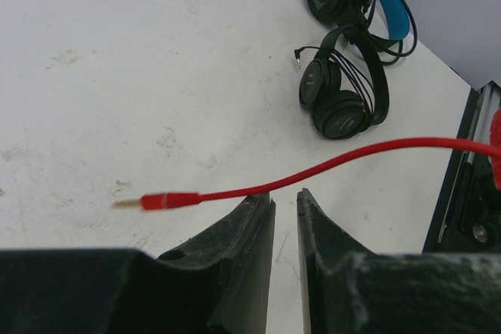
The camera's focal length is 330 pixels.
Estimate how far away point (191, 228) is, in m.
0.341
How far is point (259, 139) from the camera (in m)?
0.420
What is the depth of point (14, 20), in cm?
34.9
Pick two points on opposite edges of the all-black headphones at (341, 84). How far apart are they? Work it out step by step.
Physical size ≈ 13.7 cm
Endpoints: (321, 41), (363, 130)
Apparent size = sqrt((363 - 321)^2 + (130 - 41)^2) = 98 px
